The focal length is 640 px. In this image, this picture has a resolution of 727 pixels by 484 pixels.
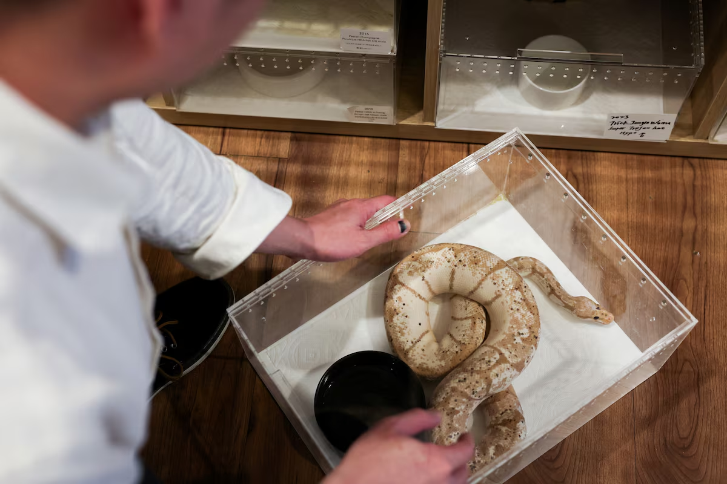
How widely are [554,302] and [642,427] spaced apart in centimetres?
24

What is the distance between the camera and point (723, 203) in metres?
1.18

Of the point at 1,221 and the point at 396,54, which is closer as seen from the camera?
the point at 1,221

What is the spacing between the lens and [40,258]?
38cm

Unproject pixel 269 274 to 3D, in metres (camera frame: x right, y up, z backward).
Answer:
(-0.17, -0.06, -1.14)

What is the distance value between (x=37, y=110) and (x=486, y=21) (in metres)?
1.00

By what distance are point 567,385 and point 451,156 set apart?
0.49 m

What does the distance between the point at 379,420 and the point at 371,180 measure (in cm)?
52

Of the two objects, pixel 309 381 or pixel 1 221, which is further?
pixel 309 381

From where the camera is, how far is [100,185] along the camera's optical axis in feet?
1.30

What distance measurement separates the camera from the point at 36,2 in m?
0.32

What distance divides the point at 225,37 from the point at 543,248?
0.80 m

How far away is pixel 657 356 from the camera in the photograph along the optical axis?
3.07ft

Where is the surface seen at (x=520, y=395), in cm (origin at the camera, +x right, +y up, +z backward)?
(23, -23, -96)

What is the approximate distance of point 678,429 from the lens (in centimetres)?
100

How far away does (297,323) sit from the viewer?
1014 mm

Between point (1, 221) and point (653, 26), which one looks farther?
point (653, 26)

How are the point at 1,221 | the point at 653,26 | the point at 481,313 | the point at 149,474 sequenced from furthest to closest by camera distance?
the point at 653,26, the point at 481,313, the point at 149,474, the point at 1,221

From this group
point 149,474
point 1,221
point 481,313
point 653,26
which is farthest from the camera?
point 653,26

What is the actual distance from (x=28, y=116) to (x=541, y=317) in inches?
32.6

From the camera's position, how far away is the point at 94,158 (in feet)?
1.26

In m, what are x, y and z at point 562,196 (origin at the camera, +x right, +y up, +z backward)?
(0.32, 0.07, -1.03)

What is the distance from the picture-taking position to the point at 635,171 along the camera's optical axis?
1.22 m
